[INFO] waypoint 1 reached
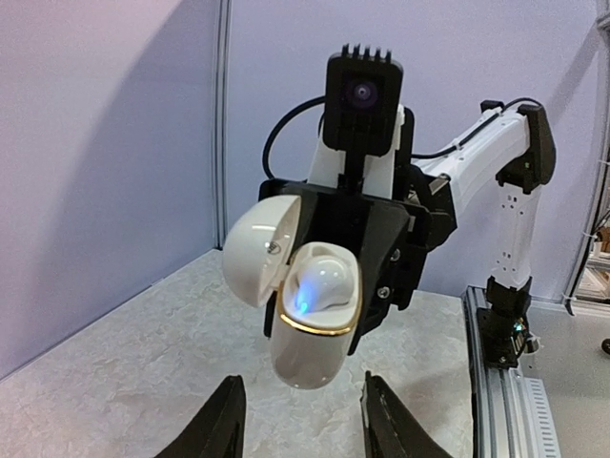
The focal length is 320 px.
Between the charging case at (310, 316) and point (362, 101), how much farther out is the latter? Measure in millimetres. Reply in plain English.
About 69 mm.
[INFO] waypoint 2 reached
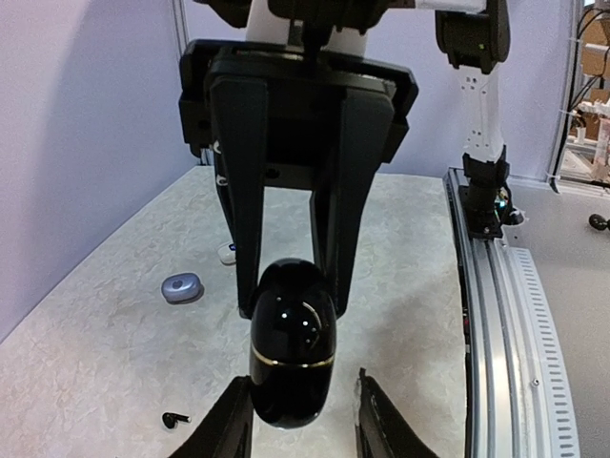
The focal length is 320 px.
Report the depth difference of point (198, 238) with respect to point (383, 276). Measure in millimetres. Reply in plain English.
Point (198, 238) is farther by 127 mm.
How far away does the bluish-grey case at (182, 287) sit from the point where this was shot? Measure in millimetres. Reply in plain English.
Looks like 457 mm.
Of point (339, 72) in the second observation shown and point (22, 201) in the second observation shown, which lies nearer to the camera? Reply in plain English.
Going with point (339, 72) in the second observation shown.
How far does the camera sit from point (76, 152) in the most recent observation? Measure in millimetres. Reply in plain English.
It's roughly 547 mm from the lens.
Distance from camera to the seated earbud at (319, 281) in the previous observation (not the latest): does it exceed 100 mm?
No.
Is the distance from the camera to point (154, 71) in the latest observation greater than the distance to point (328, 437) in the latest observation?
Yes.
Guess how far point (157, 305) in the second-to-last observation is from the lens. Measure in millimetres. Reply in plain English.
Roughly 638 mm from the viewpoint.
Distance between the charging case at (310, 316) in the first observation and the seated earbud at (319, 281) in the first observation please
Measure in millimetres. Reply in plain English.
I get 9 mm.
